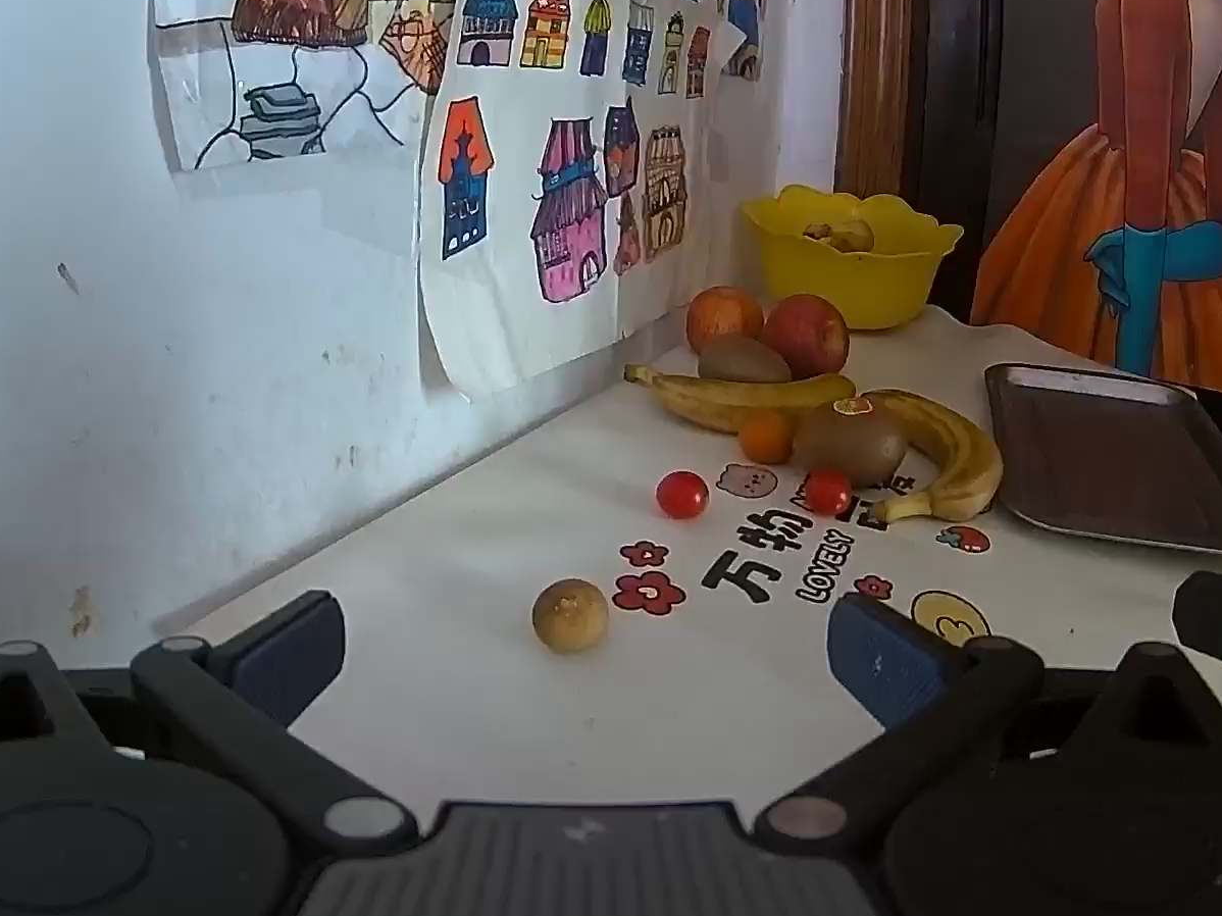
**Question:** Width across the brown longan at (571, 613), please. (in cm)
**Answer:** 3.0 centimetres

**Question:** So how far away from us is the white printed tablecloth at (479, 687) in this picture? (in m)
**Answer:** 0.270 metres

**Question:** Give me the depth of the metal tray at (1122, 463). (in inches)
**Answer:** 17.6 inches

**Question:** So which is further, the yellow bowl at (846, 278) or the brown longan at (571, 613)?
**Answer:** the yellow bowl

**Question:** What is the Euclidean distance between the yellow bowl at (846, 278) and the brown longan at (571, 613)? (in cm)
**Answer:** 48.9 centimetres

